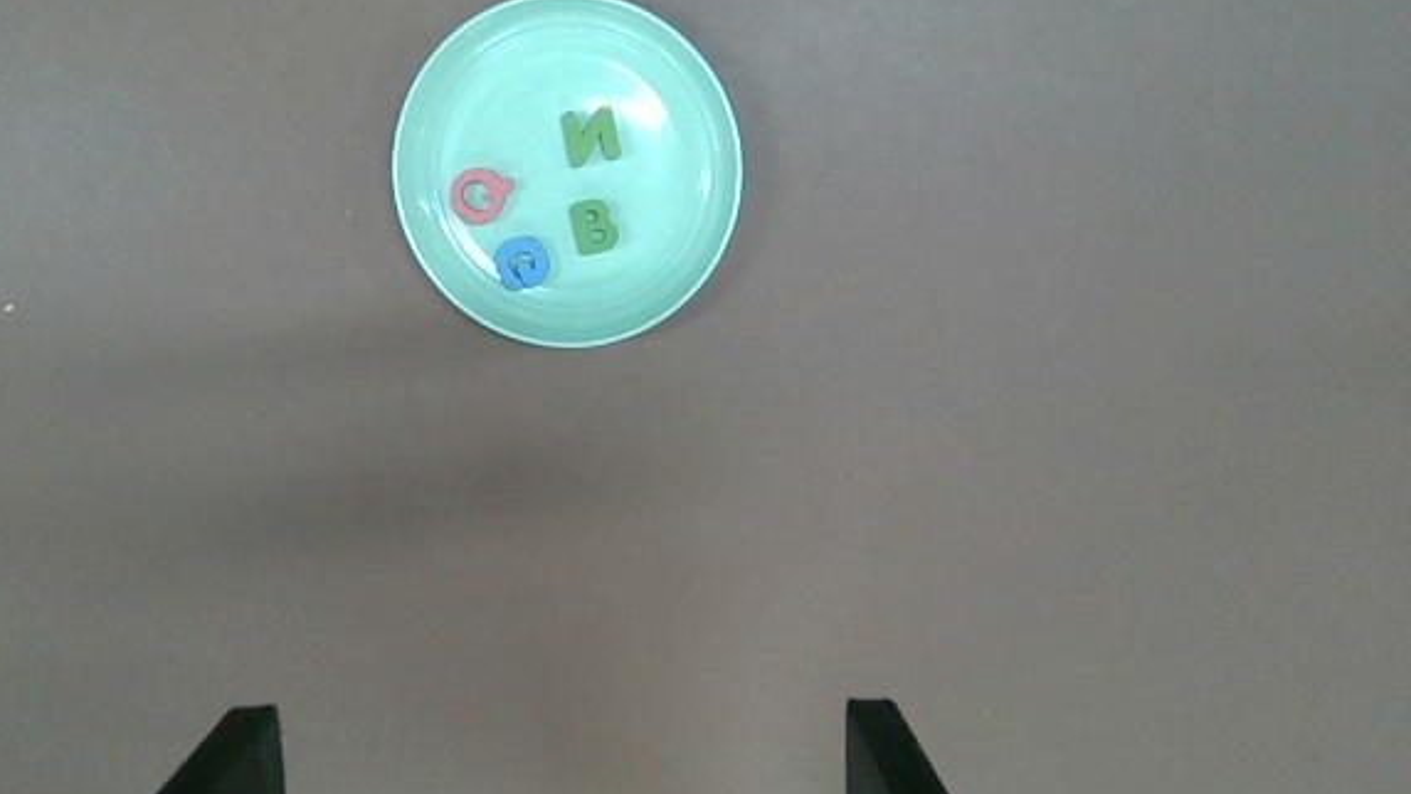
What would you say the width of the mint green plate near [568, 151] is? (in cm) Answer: 19.7 cm
